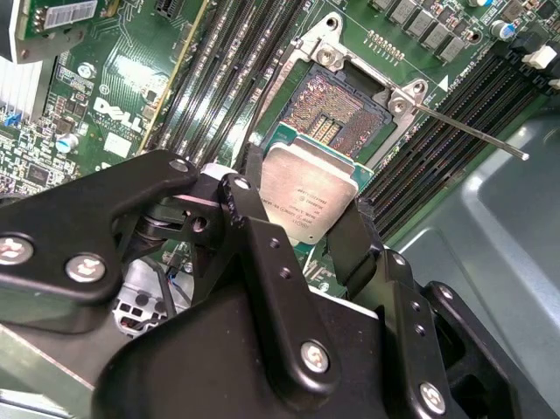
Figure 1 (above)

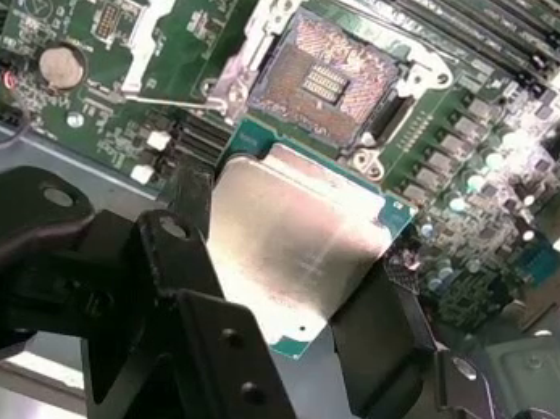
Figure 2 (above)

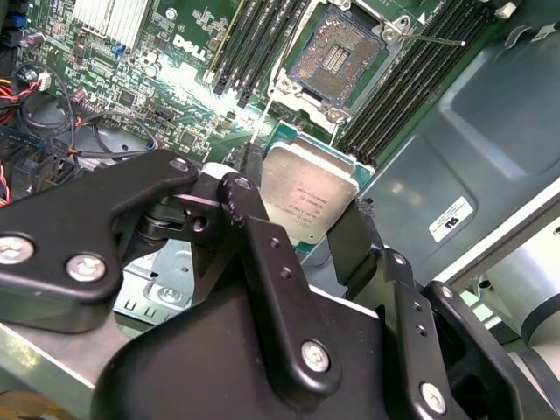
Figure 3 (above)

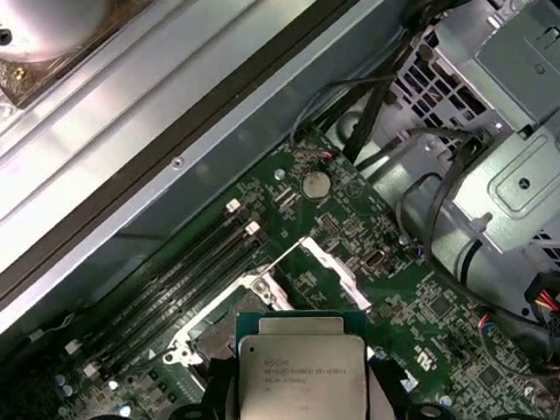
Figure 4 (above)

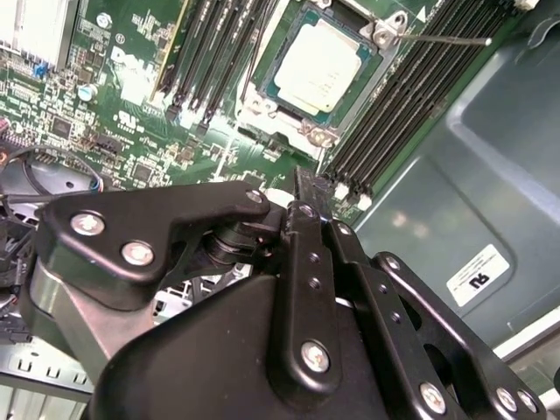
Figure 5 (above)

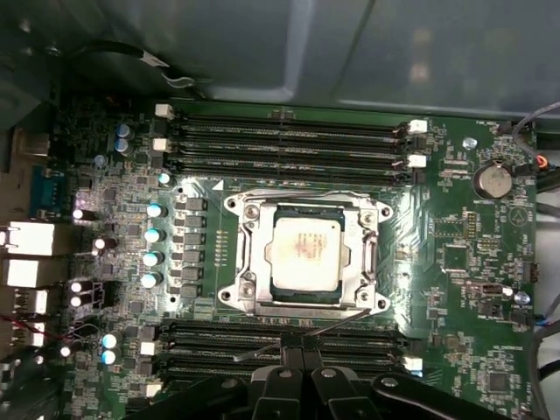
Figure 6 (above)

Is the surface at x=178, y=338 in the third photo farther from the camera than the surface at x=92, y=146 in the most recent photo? No
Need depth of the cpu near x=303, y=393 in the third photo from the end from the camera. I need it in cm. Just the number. 14.7
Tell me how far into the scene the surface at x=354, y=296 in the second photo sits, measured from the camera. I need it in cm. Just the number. 15.3
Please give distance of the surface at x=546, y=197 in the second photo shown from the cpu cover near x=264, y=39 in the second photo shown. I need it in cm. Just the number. 17.0
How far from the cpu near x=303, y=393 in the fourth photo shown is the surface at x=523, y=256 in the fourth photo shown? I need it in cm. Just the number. 25.8
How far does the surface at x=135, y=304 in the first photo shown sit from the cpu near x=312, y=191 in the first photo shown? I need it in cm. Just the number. 20.7
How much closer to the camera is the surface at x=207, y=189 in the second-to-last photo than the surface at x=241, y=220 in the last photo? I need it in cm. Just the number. 10.1
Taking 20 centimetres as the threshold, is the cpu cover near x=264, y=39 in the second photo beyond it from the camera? Yes
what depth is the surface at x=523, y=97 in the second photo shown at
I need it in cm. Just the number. 31.6
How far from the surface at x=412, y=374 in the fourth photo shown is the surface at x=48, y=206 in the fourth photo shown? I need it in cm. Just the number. 30.4
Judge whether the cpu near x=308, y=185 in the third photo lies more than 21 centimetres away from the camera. No
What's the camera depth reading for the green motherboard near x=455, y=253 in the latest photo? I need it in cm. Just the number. 21.2
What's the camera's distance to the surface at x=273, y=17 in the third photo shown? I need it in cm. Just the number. 24.8
